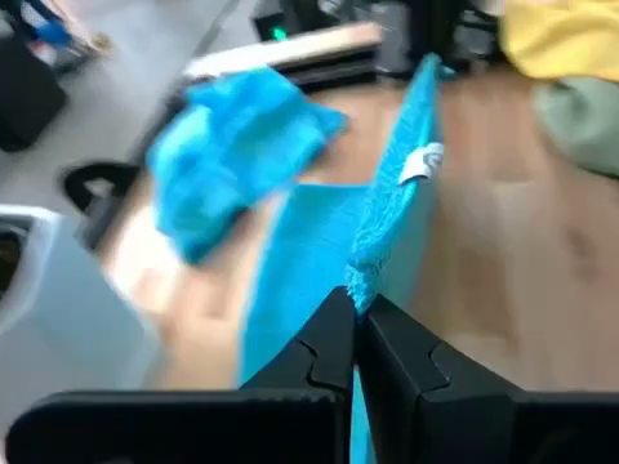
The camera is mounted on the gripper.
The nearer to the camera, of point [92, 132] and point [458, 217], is point [458, 217].
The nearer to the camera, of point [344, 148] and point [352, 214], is point [352, 214].
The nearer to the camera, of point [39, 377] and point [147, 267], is point [39, 377].
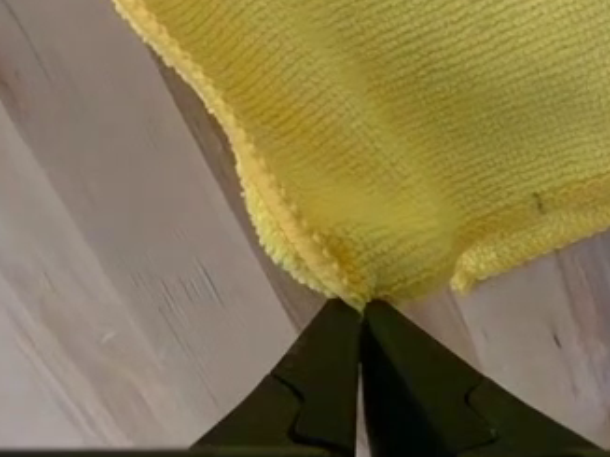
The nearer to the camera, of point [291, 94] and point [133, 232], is point [291, 94].
